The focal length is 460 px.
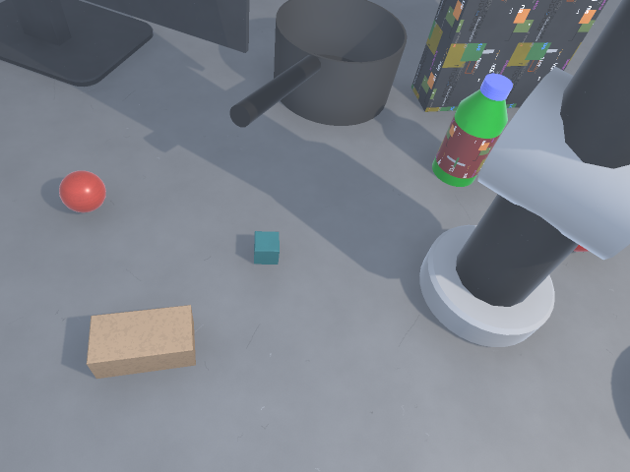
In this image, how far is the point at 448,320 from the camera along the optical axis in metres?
0.442

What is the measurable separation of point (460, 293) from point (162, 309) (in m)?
0.270

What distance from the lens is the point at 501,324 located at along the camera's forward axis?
1.389 ft

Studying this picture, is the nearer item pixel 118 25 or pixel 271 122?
pixel 271 122

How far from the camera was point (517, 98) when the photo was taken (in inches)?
26.90

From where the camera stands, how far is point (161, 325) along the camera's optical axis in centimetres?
38.2

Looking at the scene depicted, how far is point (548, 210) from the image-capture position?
12.86 inches

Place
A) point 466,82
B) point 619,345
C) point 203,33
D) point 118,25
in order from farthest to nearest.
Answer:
point 118,25
point 466,82
point 203,33
point 619,345

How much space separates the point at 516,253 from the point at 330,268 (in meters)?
0.181

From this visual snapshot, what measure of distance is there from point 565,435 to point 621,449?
50 mm

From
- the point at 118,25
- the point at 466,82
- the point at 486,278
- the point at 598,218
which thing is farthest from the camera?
the point at 118,25

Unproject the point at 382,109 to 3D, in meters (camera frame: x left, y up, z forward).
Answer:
(-0.095, 0.178, 0.650)

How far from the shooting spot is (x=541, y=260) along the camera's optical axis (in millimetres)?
374

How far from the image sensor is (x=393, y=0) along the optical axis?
2.817ft

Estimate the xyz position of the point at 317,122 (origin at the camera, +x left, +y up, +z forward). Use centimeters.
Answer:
(-0.3, 15.2, 61.7)

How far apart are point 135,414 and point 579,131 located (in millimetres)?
381

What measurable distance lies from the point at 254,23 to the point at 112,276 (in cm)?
50.1

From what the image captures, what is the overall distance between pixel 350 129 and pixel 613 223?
37.6 centimetres

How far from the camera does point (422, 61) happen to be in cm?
65.2

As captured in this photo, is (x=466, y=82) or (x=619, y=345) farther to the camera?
(x=466, y=82)

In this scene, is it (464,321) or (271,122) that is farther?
(271,122)

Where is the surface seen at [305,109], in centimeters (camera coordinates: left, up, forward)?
(1.2, 16.6, 60.8)

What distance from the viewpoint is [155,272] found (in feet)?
1.475
